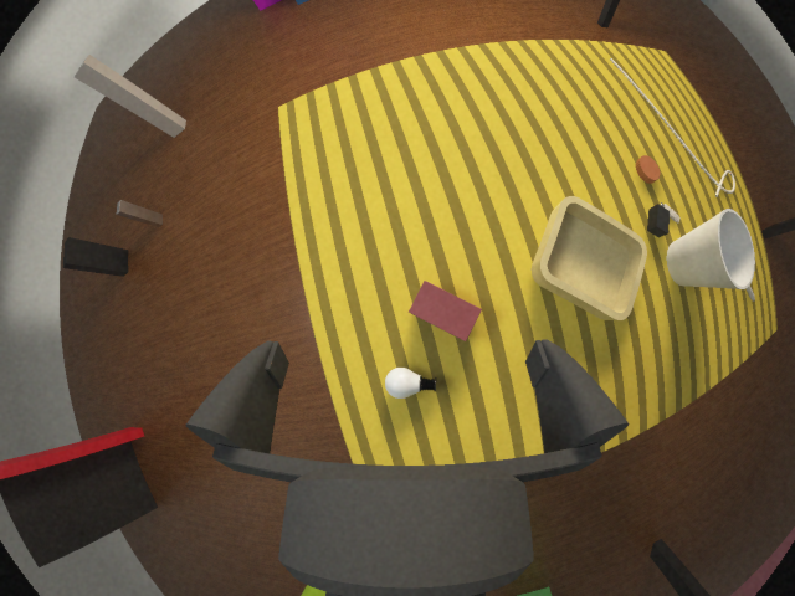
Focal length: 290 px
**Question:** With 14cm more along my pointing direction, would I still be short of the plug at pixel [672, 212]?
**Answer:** Yes.

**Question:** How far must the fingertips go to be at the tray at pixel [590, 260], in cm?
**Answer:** Around 28.7cm to the tray at pixel [590, 260].

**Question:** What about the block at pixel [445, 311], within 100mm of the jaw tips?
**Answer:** No.

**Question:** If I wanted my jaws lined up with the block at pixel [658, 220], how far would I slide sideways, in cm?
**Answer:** That's 32.1cm to the right.

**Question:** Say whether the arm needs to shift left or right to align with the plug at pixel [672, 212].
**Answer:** Easy: right.

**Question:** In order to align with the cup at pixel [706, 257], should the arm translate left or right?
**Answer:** From what I can see, right.

